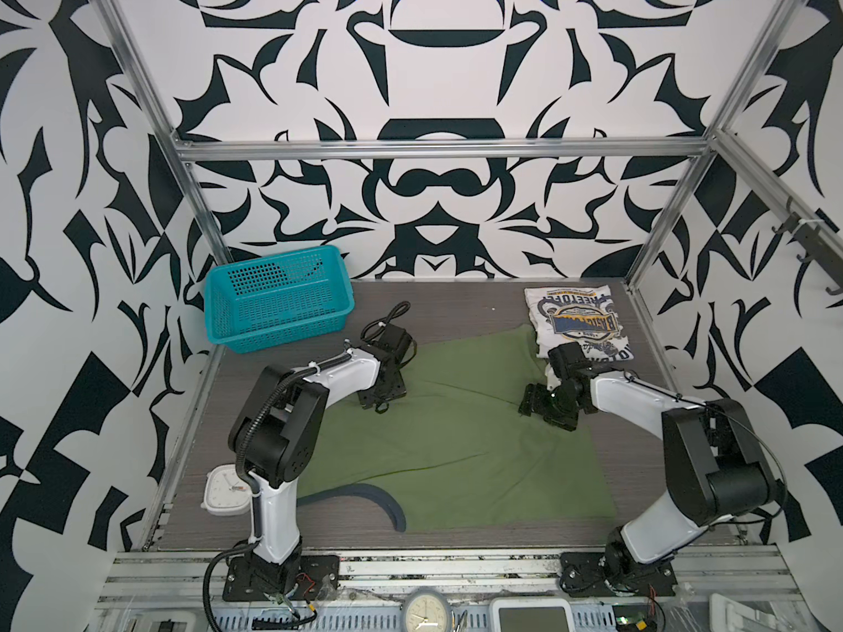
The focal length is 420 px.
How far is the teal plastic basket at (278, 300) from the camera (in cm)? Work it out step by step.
Edges: (204, 312), (353, 288)
Real size ~ 36.9 cm
Size in the image = sqrt((353 - 204)**2 + (312 - 288)**2) = 151 px
Depth = focal length * real size / size in the image = 420 * 36.9 / 151 = 102.6 cm
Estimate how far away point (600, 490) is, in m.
0.86
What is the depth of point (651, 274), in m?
1.21
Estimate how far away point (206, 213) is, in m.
1.07
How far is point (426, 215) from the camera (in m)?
1.11
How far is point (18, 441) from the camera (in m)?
0.59
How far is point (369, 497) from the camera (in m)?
0.86
